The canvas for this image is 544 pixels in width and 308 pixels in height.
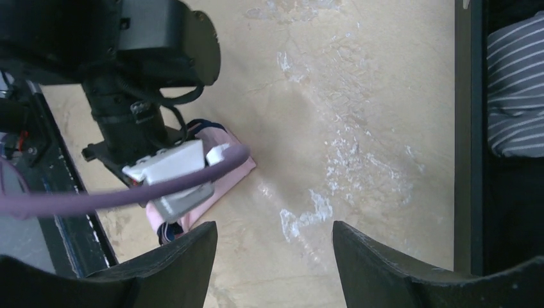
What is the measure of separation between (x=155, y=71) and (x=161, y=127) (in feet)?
0.241

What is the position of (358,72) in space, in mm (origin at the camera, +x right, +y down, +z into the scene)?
(79, -82, 268)

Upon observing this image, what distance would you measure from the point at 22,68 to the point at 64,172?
368 millimetres

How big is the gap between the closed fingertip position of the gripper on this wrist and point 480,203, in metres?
0.118

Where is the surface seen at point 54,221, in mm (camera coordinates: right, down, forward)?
(-371, 106, 460)

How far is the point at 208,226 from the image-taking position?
130 millimetres

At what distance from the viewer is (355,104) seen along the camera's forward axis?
26.7 centimetres

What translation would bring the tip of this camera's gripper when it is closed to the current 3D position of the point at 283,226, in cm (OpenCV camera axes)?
(0.9, 3.6, 14.2)

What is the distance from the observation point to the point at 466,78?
175 mm

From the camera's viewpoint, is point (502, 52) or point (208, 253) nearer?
point (208, 253)

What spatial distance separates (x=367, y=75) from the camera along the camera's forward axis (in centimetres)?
26.4

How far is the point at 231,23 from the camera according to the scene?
34.3 cm

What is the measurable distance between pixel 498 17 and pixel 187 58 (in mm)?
209

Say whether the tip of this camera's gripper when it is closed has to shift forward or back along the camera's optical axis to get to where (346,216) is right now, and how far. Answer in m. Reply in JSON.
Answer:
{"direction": "forward", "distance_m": 0.115}

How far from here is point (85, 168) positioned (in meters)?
0.449

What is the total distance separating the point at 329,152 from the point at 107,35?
20.4 cm

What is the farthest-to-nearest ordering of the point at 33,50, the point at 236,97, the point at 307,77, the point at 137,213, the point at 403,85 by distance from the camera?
the point at 137,213
the point at 236,97
the point at 307,77
the point at 403,85
the point at 33,50

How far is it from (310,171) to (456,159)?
0.413 feet

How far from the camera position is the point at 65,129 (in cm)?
48.7

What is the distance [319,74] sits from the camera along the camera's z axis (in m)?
0.286

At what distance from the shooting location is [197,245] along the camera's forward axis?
0.355ft

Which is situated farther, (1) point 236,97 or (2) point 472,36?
(1) point 236,97

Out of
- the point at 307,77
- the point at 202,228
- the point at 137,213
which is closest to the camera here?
the point at 202,228

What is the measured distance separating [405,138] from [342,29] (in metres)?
0.126

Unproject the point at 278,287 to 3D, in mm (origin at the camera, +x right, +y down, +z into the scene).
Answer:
(1, 134, 285)

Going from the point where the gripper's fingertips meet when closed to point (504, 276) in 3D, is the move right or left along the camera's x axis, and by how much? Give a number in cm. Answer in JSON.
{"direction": "right", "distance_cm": 3.6}

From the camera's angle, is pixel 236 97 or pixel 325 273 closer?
pixel 325 273
